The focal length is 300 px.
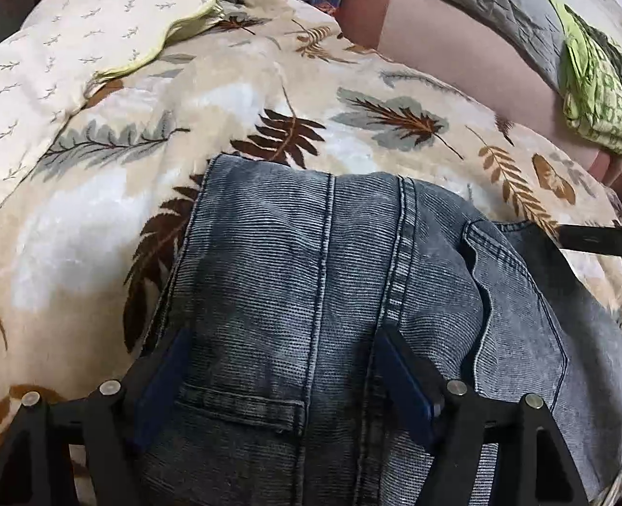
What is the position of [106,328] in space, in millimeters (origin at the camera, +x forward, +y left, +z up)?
(108, 92, -35)

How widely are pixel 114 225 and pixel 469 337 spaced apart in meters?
0.189

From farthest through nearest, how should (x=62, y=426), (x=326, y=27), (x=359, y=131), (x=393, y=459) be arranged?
(x=326, y=27) > (x=359, y=131) > (x=393, y=459) > (x=62, y=426)

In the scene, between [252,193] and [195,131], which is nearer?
[252,193]

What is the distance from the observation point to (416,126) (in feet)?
0.936

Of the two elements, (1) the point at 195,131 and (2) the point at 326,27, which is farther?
(2) the point at 326,27

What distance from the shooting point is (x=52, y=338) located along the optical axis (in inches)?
3.74

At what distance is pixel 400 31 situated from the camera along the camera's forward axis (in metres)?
0.432

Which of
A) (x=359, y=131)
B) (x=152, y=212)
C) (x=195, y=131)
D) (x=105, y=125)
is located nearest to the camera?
(x=152, y=212)

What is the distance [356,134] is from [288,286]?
0.592 feet

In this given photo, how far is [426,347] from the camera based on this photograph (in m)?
0.110

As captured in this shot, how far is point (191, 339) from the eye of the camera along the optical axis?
0.332 feet

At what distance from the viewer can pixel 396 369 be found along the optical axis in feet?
0.294

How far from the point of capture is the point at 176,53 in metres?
0.280

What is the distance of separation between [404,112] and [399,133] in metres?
0.059

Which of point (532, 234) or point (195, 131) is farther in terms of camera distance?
point (532, 234)

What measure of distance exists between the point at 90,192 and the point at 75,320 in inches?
3.18

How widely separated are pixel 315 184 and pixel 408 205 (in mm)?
48

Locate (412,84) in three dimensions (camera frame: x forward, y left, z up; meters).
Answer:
(0.366, -0.156, 0.244)

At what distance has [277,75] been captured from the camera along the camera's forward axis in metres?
0.233

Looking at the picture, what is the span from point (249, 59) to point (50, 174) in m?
0.182

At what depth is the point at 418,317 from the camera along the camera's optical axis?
0.117 meters

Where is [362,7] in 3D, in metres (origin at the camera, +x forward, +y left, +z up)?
(0.425, -0.116, 0.475)
